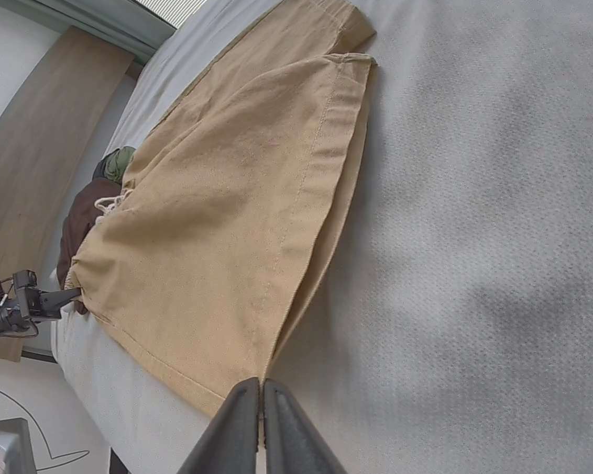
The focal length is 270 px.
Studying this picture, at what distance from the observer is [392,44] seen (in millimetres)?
174

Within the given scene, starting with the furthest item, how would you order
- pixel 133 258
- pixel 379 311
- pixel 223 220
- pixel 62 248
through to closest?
pixel 62 248, pixel 133 258, pixel 223 220, pixel 379 311

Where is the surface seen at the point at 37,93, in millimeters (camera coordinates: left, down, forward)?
(1062, -620, 743)

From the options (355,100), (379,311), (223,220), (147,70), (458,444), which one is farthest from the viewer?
(147,70)

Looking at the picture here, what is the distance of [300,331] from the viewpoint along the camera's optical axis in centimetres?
14.9

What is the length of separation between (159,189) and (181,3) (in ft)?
4.412

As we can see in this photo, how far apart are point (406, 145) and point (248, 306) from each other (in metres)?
0.135

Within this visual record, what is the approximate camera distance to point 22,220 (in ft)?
2.233

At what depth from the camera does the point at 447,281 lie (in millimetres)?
114

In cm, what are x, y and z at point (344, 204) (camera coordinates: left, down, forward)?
(-2.5, -1.7, 14.3)

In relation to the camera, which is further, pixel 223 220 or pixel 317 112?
pixel 223 220

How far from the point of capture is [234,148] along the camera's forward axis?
0.666 ft

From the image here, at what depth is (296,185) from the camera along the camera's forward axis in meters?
0.161

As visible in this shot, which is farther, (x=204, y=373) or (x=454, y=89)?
(x=204, y=373)

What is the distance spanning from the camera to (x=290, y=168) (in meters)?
0.172

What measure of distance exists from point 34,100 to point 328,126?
132.8cm

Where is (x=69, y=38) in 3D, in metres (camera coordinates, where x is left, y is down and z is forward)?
(1.061, -0.986, 0.852)

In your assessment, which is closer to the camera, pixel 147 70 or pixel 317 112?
pixel 317 112

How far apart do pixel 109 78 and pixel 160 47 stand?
0.966 feet

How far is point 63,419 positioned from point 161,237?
3.464 feet

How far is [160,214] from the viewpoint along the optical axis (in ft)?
0.775

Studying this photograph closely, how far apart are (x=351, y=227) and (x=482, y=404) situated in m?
0.104

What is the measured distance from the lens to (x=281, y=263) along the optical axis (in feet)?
0.490
